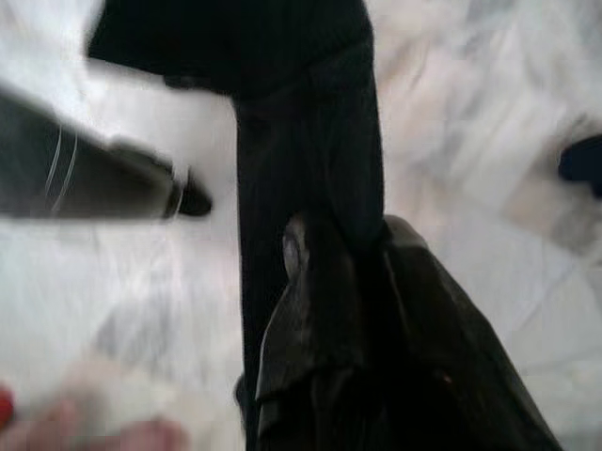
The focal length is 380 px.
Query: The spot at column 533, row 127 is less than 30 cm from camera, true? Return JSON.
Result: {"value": false}
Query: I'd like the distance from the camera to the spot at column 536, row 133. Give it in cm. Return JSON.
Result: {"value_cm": 86.4}
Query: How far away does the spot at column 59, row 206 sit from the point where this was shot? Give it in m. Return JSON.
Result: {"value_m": 0.246}
